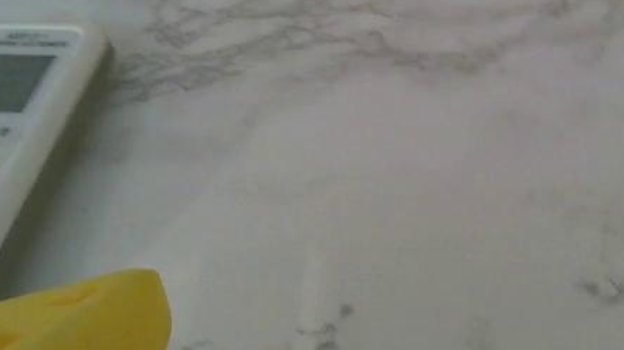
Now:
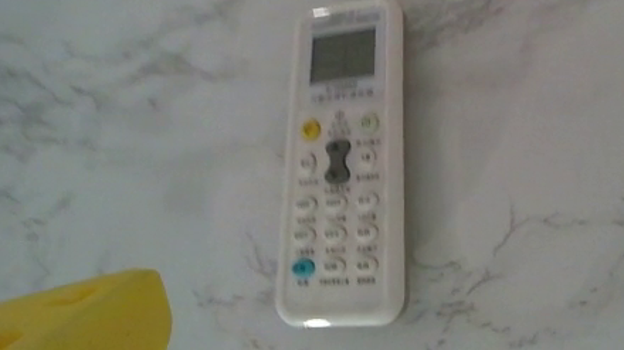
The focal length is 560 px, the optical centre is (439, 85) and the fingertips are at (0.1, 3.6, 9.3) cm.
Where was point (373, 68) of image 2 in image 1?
[26, 103]
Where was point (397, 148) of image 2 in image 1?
[9, 207]
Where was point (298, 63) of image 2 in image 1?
out of view
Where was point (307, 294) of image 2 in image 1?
out of view
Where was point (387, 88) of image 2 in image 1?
[31, 130]
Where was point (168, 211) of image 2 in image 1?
out of view
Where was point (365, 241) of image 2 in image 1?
out of view
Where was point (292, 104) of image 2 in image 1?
out of view
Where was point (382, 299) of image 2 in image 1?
out of view
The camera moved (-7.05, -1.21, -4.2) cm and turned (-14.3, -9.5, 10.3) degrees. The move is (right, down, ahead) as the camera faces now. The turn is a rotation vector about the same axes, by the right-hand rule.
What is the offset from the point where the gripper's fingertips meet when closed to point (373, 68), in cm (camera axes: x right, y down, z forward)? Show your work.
In image 1: (26, 103)
Lens distortion: small
With the camera's turn undone = (26, 103) rotated by (14.3, 9.5, -10.3) degrees = (149, 27)
Disparity in x = 149 - 373 = -224 px
Pixels from centre = 149 - 439 = -290 px
Depth = (focal length * move right - pixels from centre * move ahead) / disparity = (560 * (-7.05) - (-290) * (-4.2)) / (-224) = (-3948 - 1218) / (-224) = -5166 / (-224) = 23.1 cm
Right of the camera = (x - centre x) * depth / focal length = (373 - 439) * 23.1 / 560 = -2.7 cm
Down from the camera = (y - centre y) * depth / focal length = (68 - 85) * 23.1 / 560 = -0.7 cm
Offset = (right, down, depth) - fingertips = (-2.7, -0.7, 23.1) - (0.1, 3.6, 9.3) = (-2.8, -4.3, 13.8) cm
Is that point where the fingertips would close? no
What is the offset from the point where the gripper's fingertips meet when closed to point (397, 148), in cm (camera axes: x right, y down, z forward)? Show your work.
In image 1: (9, 207)
Lens distortion: small
With the camera's turn undone = (9, 207) rotated by (14.3, 9.5, -10.3) degrees = (165, 118)
Disparity in x = 165 - 397 = -232 px
Pixels from centre = 165 - 439 = -274 px
Depth = (focal length * move right - pixels from centre * move ahead) / disparity = (560 * (-7.05) - (-274) * (-4.2)) / (-232) = (-3948 - 1150.8) / (-232) = -5098.8 / (-232) = 22.0 cm
Right of the camera = (x - centre x) * depth / focal length = (397 - 439) * 22.0 / 560 = -1.6 cm
Down from the camera = (y - centre y) * depth / focal length = (148 - 85) * 22.0 / 560 = 2.5 cm
Offset = (right, down, depth) - fingertips = (-1.6, 2.5, 22.0) - (0.1, 3.6, 9.3) = (-1.7, -1.1, 12.7) cm
Is that point where the fingertips would close? no
